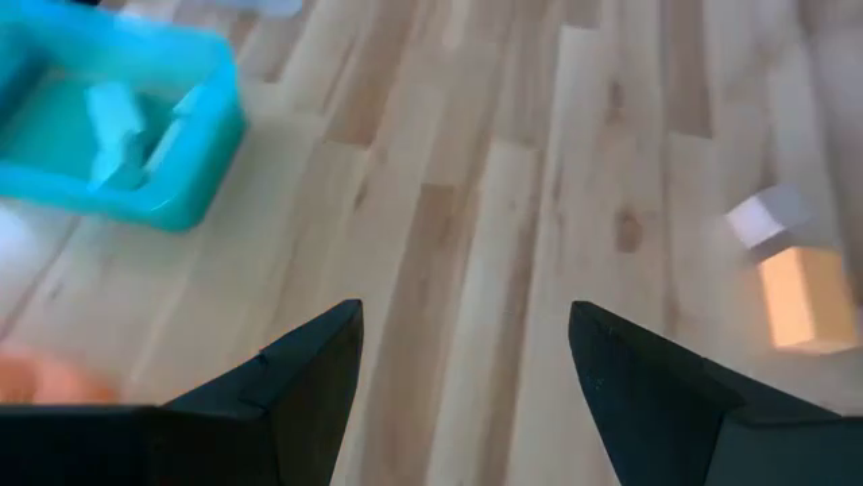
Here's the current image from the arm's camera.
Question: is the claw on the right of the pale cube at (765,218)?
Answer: no

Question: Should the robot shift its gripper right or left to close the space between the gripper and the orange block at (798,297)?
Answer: right

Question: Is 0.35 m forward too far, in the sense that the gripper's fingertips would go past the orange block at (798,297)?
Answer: yes

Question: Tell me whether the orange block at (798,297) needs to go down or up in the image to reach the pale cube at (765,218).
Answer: up

